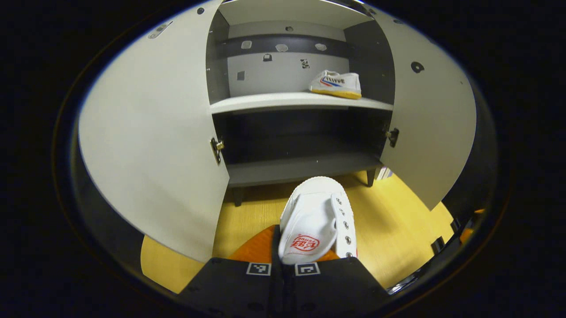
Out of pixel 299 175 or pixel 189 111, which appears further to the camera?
pixel 299 175

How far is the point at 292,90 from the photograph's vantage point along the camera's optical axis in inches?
19.35

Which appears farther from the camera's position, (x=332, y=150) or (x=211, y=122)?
(x=332, y=150)

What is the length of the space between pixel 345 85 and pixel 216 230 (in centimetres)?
54.0

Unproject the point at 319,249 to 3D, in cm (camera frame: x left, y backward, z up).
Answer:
(-2.8, -8.3, -7.5)

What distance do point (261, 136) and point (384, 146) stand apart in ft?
1.49

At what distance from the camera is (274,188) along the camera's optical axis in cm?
47.5

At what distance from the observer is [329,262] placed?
0.205 feet

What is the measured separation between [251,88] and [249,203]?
47.1 centimetres

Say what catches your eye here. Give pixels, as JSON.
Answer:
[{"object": "held sneaker", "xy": [316, 218]}]

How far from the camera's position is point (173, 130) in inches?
5.18

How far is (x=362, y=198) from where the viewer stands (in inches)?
15.84

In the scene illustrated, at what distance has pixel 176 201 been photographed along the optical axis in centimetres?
12.7

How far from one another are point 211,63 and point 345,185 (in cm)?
60.0

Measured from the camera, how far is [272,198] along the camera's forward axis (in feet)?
1.44

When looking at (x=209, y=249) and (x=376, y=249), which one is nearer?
(x=209, y=249)

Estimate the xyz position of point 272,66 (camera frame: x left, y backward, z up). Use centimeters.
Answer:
(3.9, -42.3, 40.6)

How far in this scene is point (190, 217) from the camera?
0.15 m
